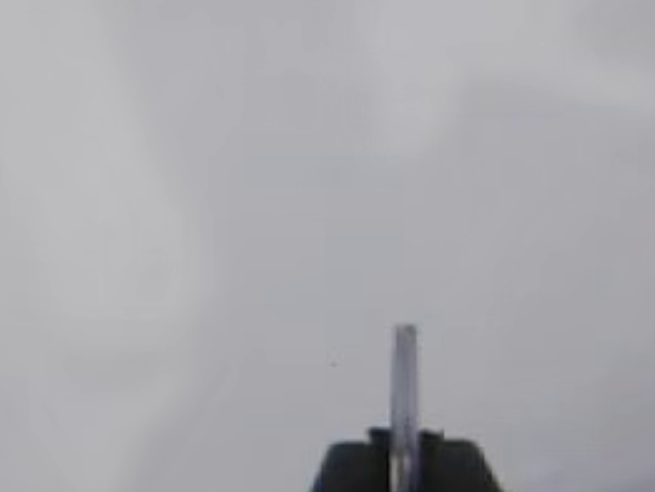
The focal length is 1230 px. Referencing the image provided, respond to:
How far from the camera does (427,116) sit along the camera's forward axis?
396 millimetres

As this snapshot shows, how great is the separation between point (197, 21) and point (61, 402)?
146mm

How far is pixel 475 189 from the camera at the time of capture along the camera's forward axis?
1.238 ft

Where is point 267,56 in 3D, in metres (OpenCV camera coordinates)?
(-0.021, -0.066, 0.432)

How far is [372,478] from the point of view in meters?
0.106

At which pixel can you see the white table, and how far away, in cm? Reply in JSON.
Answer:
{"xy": [104, 81], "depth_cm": 45.6}

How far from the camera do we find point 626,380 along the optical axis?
13.14 inches

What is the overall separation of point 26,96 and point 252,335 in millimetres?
146

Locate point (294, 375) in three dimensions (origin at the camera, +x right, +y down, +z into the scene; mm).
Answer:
(-10, 39, 375)

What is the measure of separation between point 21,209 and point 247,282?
99mm

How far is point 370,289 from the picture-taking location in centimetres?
37.7

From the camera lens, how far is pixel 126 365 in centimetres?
40.0

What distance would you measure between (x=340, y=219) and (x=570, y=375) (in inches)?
3.68

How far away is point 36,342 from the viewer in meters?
0.418

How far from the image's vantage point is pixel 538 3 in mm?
400
